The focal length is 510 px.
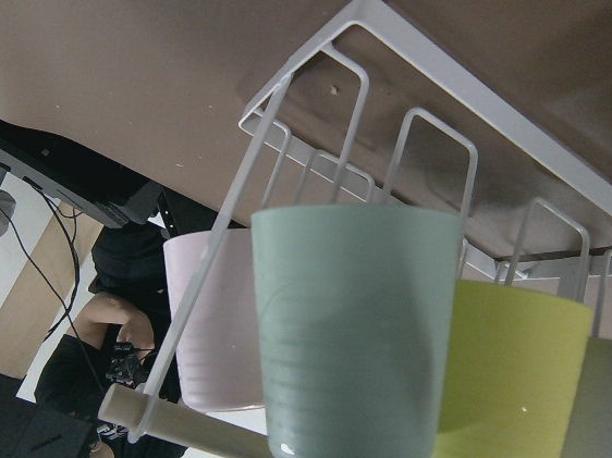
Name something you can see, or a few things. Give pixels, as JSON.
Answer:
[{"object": "white wire rack", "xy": [480, 89]}]

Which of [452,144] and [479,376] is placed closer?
[479,376]

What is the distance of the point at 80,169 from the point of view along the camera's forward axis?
0.518m

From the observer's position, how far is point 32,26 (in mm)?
304

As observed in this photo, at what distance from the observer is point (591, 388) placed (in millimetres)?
208

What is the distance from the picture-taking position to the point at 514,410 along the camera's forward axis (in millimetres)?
178

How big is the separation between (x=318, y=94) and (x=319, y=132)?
39mm

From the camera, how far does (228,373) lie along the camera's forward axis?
0.751 feet

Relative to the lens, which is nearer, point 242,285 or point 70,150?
point 242,285

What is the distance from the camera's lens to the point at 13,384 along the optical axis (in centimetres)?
93.7

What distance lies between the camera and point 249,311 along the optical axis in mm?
233

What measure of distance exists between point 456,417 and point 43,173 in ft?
1.521

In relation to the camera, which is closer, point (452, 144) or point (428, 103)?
point (428, 103)

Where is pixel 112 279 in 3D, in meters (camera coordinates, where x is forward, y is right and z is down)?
(1.455, -0.555, 0.144)

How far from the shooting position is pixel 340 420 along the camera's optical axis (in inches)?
5.87

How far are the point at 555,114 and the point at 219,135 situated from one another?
215 mm

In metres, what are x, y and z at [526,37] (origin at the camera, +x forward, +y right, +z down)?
(0.183, 0.080, -0.069)

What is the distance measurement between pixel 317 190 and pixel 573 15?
0.749 feet
